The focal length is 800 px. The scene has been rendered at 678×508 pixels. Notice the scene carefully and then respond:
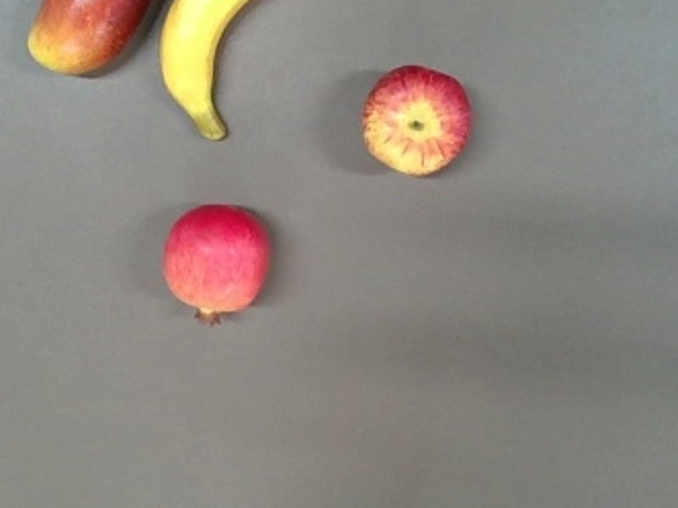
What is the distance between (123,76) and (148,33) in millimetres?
36

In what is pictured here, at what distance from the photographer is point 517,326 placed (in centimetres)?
62.7

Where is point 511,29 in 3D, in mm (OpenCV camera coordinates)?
(123, -162, 585)

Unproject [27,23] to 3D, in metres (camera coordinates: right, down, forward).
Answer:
(-0.230, -0.170, 0.576)

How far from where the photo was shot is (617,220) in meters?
0.612

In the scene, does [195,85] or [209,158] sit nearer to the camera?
[195,85]

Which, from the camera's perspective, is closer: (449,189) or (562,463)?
(449,189)

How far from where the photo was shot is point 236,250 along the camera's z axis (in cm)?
55.2

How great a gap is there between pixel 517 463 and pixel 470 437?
0.148 ft

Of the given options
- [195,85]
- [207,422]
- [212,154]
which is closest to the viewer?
[195,85]

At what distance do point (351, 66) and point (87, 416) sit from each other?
349mm

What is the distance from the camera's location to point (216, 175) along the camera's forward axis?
601 millimetres

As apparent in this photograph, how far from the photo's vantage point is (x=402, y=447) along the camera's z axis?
64.5 centimetres

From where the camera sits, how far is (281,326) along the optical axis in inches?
24.55

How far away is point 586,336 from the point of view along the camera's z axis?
630 millimetres

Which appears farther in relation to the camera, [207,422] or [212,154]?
[207,422]

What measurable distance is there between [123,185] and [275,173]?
0.117 meters

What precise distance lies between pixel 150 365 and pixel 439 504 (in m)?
0.263

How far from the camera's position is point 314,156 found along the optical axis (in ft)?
1.967

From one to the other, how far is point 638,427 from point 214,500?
35.0cm

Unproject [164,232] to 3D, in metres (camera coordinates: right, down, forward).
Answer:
(-0.135, -0.016, 0.608)

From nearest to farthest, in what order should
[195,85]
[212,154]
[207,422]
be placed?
[195,85] < [212,154] < [207,422]

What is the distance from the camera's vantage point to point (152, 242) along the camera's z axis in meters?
0.610
